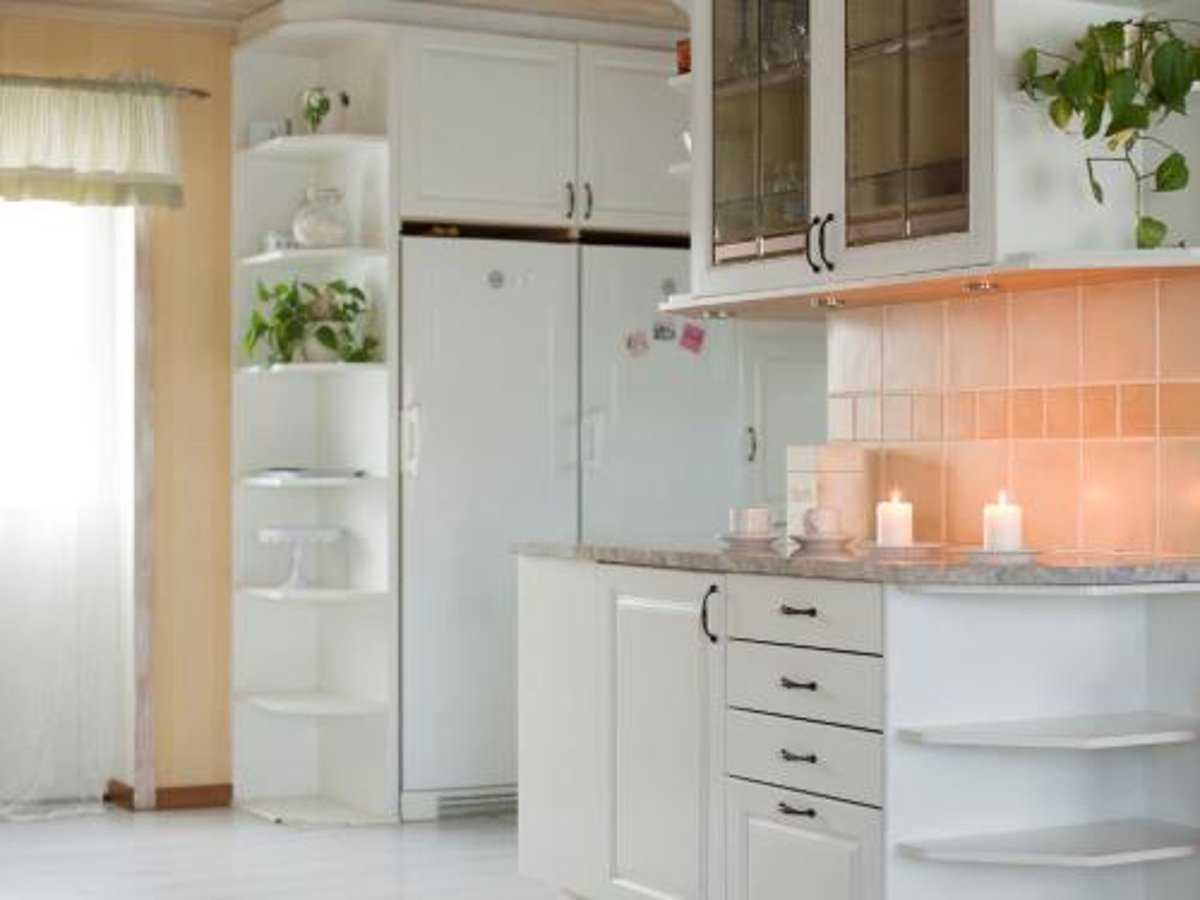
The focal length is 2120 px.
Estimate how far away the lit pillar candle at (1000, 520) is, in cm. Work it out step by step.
Edge pixels: (1001, 489), (1003, 553)
Real span ≈ 11.8 cm
Span in the image = √((1003 − 1001)² + (553 − 489)²) = 64 px
Depth = focal length × real span / span in the image = 2120 × 11.8 / 64 = 390.9 cm
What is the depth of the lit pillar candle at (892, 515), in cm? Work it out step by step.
Edge pixels: (894, 489), (894, 548)
Real span ≈ 11.4 cm
Span in the image = 548 − 489 = 59 px
Depth = focal length × real span / span in the image = 2120 × 11.4 / 59 = 409.6 cm
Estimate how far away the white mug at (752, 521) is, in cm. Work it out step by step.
Edge pixels: (728, 523), (771, 523)
Real span ≈ 8.9 cm
Span in the image = 771 − 728 = 43 px
Depth = focal length × real span / span in the image = 2120 × 8.9 / 43 = 438.8 cm
